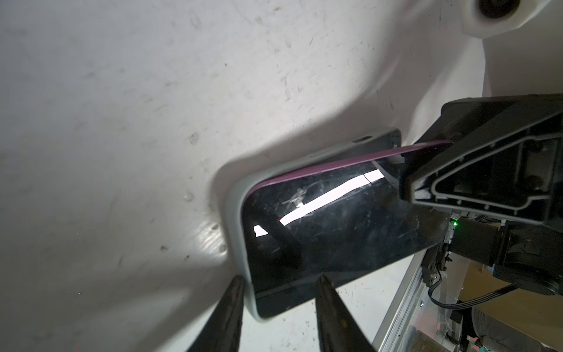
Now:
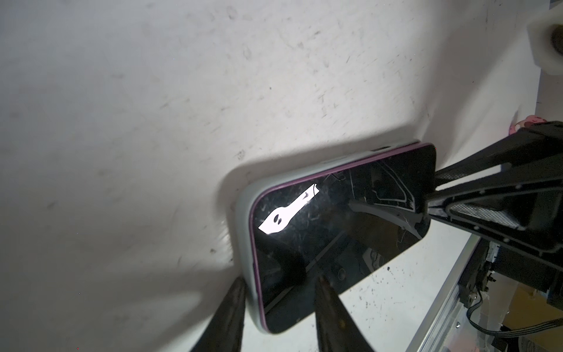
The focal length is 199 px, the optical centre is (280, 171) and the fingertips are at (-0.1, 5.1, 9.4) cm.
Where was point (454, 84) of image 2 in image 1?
[414, 77]
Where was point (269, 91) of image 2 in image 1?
[225, 68]
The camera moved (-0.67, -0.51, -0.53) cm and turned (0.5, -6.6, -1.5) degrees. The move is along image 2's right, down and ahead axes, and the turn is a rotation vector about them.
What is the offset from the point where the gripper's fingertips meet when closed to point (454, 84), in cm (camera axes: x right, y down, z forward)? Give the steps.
Same point in image 1: (414, 77)
Lens distortion: small
Without the rotation = (414, 77) rotated by (-0.5, 6.6, 1.5) degrees = (452, 75)
Disparity in y = 75 - 84 = -9 px, too small to triangulate
Estimated depth ≈ 17.5 cm
Right of the camera ≈ 15.4 cm
Down from the camera ≈ -7.2 cm
Offset = (right, down, depth) - fingertips = (15.4, -7.2, 17.5) - (-0.1, 5.1, 9.4) = (15.5, -12.3, 8.1) cm
Would the fingertips close on that exact spot? no
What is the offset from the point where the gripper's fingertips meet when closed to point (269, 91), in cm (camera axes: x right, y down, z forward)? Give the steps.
Same point in image 1: (225, 68)
Lens distortion: small
Without the rotation = (225, 68) rotated by (-0.5, 6.6, 1.5) degrees = (252, 72)
Disparity in y = 72 - 91 = -19 px
Pixels from centre = 72 - 171 = -99 px
Depth = (focal length · move down - pixels from centre · move ahead) / disparity = (199 · (-0.51) - (-99) · (-0.53)) / (-19) = (-101.49 - 52.47) / (-19) = -153.96 / (-19) = 8.1 cm
Right of the camera ≈ -0.4 cm
Down from the camera ≈ -3.0 cm
Offset = (right, down, depth) - fingertips = (-0.4, -3.0, 8.1) - (-0.1, 5.1, 9.4) = (-0.3, -8.1, -1.3) cm
Would the fingertips close on that exact spot? no
